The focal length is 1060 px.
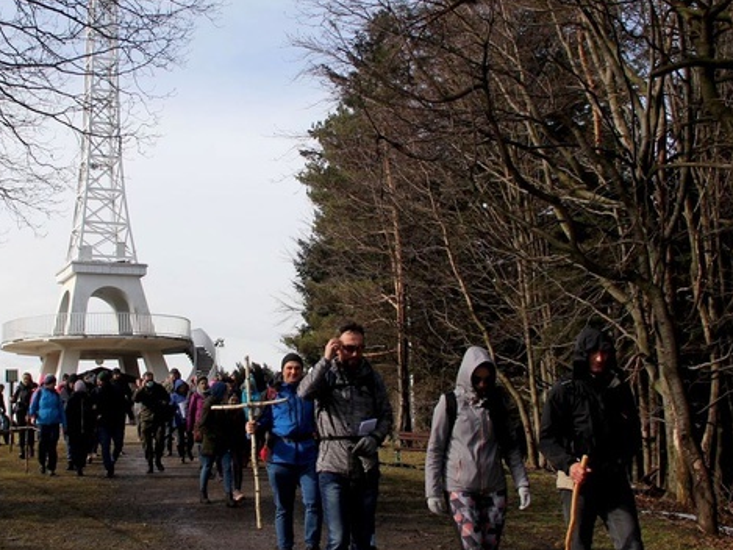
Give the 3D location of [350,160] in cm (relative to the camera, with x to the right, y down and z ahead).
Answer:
(-37, -268, 2473)

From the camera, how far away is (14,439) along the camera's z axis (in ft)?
91.5

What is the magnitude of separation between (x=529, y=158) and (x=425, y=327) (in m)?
8.18

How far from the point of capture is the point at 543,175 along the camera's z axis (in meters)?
20.8

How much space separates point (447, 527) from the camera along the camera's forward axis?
11.9m

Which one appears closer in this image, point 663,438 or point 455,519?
point 455,519

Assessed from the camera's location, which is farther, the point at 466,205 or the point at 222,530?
the point at 466,205

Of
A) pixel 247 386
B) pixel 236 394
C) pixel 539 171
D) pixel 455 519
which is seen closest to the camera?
pixel 455 519

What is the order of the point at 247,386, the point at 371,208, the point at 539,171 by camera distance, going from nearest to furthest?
1. the point at 247,386
2. the point at 539,171
3. the point at 371,208

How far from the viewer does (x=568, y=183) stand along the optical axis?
15016 mm

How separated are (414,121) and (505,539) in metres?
6.42

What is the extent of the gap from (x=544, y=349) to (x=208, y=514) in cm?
1025

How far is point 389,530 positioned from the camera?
1162 cm

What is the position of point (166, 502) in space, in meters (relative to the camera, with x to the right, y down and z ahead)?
(-2.67, 3.03, 14.11)

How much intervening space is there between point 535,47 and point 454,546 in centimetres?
924

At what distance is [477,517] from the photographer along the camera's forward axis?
6.98 m

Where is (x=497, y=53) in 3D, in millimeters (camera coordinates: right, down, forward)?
(1995, -3365, 16209)

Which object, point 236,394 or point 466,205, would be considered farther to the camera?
point 466,205

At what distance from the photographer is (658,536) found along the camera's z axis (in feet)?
37.0

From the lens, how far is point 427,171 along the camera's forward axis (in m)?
20.4

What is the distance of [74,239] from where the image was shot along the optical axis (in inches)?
1863

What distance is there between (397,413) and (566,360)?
30.2 feet

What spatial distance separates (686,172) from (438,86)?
4.01 meters
